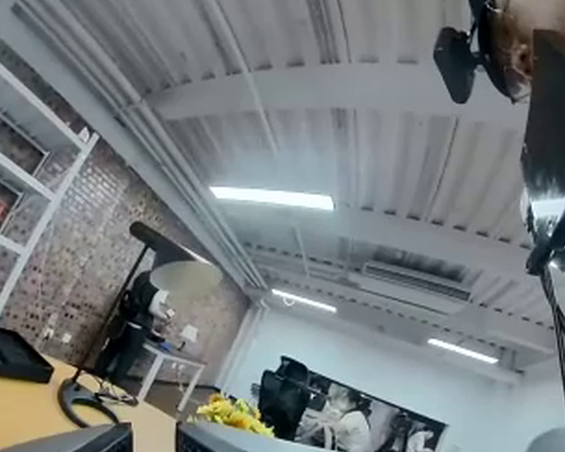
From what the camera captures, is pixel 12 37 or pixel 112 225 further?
pixel 112 225

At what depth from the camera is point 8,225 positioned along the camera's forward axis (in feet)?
4.929

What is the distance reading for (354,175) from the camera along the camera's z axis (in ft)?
9.669

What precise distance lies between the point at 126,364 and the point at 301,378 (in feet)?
5.486

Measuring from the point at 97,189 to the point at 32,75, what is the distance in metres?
1.243

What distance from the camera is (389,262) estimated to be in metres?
4.025

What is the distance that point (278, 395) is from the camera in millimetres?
1899

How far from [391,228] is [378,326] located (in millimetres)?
2525

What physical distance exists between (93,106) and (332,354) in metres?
5.081

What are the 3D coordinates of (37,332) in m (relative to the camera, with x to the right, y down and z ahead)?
(-2.189, 0.964, 1.773)

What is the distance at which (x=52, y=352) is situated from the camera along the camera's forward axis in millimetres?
1918

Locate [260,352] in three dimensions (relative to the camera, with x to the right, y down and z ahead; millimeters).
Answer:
(-292, 2300, 4915)

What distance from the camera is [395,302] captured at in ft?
15.162

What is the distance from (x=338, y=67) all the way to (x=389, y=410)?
194.00 inches

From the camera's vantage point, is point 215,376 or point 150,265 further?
point 215,376

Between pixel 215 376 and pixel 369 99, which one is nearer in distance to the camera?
pixel 369 99

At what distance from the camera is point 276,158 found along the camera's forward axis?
8.894 feet

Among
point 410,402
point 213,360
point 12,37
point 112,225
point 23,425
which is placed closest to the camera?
point 23,425

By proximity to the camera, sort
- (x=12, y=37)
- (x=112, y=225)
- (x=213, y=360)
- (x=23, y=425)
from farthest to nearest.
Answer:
(x=213, y=360), (x=112, y=225), (x=12, y=37), (x=23, y=425)

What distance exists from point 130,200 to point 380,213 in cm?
276.7

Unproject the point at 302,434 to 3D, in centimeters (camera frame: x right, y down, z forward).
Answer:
(26.6, 148.3, 181.3)

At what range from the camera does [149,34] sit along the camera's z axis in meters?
1.972

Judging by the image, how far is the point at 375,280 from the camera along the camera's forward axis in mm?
4005
